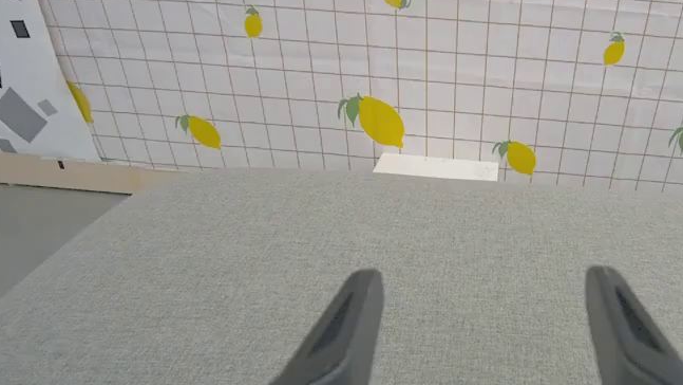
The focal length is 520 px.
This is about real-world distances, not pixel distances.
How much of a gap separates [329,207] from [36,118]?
0.978 metres

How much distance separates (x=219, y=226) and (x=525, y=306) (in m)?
0.234

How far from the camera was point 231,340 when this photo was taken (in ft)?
0.958

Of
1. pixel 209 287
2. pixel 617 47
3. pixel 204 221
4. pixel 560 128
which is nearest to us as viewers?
pixel 209 287

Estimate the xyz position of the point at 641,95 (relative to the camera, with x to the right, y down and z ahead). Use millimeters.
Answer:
(498, -170, 799)

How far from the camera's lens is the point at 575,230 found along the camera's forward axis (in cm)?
34.6

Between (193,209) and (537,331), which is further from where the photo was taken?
(193,209)

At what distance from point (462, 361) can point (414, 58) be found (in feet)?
2.340

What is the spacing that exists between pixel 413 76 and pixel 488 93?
13.2 centimetres

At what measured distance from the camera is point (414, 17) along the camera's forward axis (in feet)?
2.821

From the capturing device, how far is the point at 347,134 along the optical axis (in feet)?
3.274

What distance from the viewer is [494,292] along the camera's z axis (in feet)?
0.965

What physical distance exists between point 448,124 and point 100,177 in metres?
0.750

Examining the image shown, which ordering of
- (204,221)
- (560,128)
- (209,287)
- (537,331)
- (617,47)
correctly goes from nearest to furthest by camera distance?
(537,331) → (209,287) → (204,221) → (617,47) → (560,128)

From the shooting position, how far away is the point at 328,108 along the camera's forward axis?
3.225ft

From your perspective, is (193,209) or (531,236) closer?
(531,236)

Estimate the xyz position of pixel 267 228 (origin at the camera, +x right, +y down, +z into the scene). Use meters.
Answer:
(-0.052, 0.027, 0.394)

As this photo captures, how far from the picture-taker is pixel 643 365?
78 millimetres

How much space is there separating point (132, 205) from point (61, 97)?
0.784 metres

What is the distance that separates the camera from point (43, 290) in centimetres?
36.8

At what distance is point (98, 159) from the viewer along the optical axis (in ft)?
3.927

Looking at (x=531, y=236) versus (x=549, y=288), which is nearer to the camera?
(x=549, y=288)

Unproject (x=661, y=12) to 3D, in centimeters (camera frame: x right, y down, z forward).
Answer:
(48.9, -28.6, 73.7)
